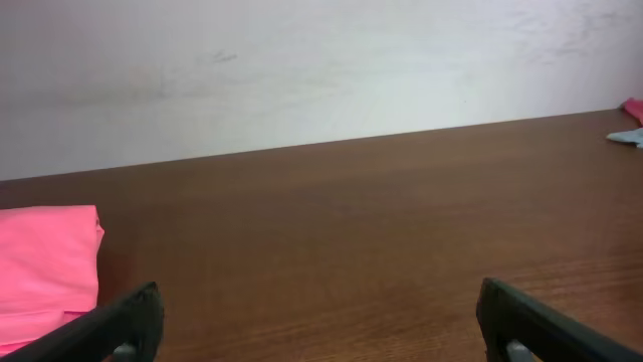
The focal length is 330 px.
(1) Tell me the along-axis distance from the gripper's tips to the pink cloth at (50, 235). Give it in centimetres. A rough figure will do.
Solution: 19 centimetres
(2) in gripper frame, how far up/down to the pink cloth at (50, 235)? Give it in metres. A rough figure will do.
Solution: Down: 0.12 metres
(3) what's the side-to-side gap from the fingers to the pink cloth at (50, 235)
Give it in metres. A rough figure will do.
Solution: Left: 0.27 metres
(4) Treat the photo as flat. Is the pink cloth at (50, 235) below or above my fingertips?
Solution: Above
